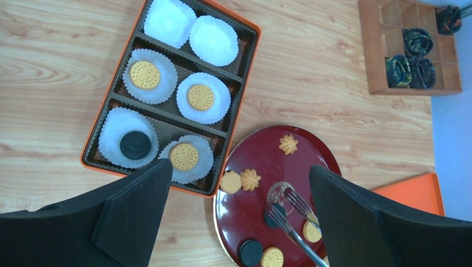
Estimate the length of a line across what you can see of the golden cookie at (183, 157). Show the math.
Actual size ≈ 4.6 cm
Edges: (178, 144), (189, 169)
Apparent size = √((189 − 178)² + (169 − 144)²) = 27 px
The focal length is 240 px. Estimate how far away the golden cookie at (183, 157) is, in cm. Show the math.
Distance = focal length × actual size / apparent size = 240 × 4.6 / 27 = 40.9 cm
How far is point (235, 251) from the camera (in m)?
0.435
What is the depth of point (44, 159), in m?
0.343
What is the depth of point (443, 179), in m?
0.754
